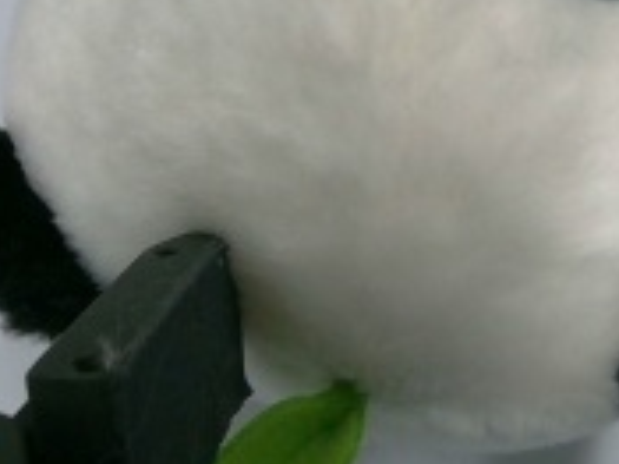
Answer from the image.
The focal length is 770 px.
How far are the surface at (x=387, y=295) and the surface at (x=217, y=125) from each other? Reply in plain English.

The distance separating the surface at (x=387, y=295) and the surface at (x=217, y=125) is roughly 33 millimeters.

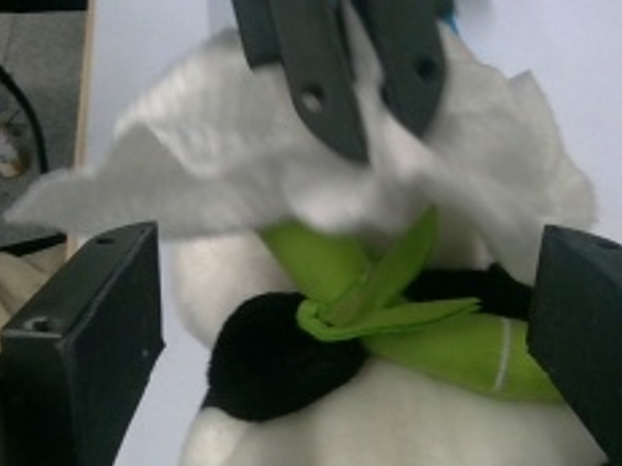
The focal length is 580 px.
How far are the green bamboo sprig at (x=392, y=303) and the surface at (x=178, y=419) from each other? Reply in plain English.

The distance separating the green bamboo sprig at (x=392, y=303) and the surface at (x=178, y=419) is roughly 140 millimeters.

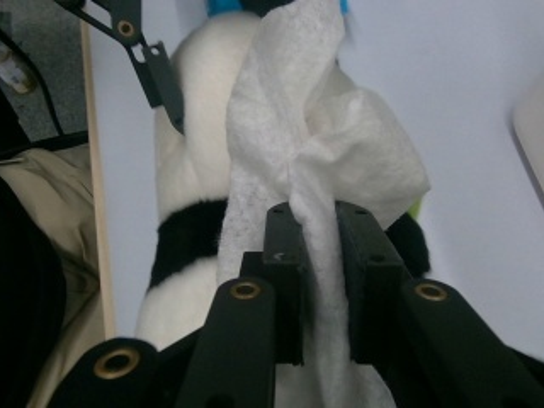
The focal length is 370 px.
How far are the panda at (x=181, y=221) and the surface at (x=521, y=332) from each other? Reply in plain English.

The distance separating the panda at (x=181, y=221) and the surface at (x=521, y=332) is roughly 229 millimeters.

